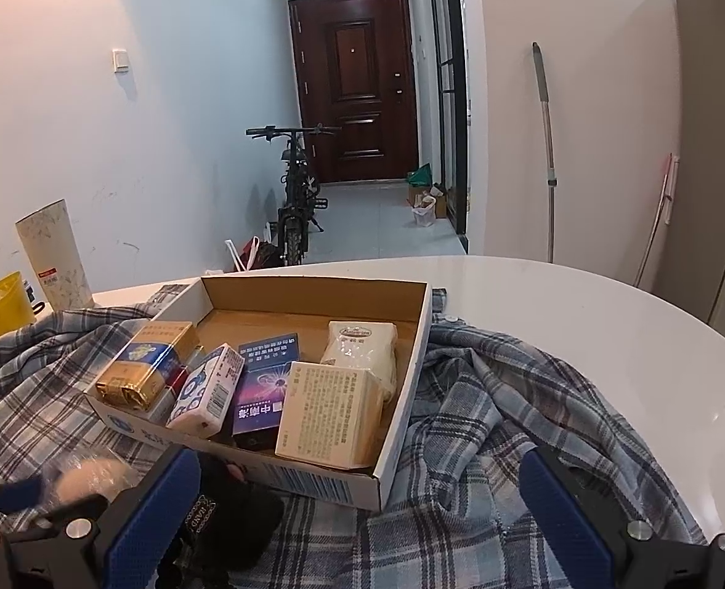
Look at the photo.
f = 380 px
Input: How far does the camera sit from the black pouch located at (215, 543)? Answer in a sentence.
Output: I'd estimate 14.2 centimetres.
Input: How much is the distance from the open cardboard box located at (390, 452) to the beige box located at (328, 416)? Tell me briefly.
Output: Close to 3.6 centimetres.
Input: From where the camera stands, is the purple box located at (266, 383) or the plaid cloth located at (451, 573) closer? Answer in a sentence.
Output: The plaid cloth is nearer.
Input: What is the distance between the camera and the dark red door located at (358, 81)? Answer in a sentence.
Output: I'd estimate 349.6 centimetres.
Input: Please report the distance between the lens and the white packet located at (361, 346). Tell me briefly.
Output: About 26.6 centimetres.
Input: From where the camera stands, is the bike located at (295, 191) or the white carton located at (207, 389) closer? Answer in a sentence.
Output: The white carton is the nearer one.
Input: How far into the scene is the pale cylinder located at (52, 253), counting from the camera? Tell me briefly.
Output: Close to 37.6 centimetres.
